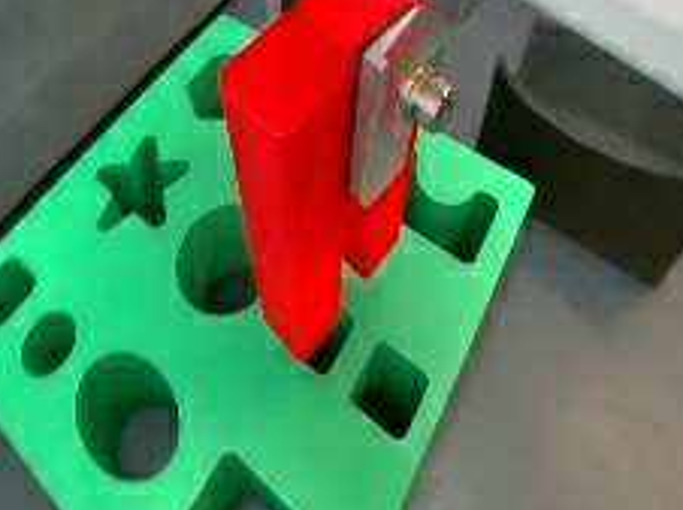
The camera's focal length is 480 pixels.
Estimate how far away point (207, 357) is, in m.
0.222
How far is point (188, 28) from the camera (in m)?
0.412
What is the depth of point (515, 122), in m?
0.276
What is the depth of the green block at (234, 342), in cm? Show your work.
Actual size ≈ 23.4 cm
Edge pixels: (18, 223), (426, 447)
Size in pixels = √((426 - 18)² + (447 - 223)²) = 465 px
Distance from the camera = focal length · actual size / size in pixels = 480 · 23.4 / 465 = 24.2 cm
